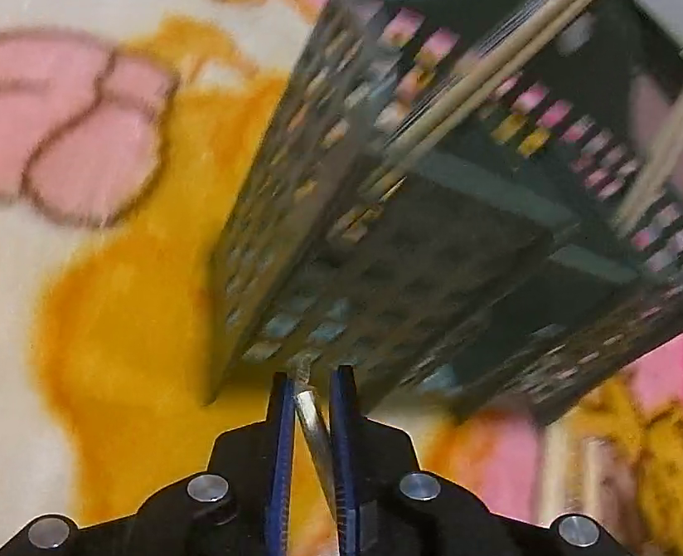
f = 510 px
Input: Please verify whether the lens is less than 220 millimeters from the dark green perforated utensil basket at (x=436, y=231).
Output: yes
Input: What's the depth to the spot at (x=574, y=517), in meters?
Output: 0.069 meters
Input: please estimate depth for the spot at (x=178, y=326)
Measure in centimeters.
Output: 17.4 centimeters
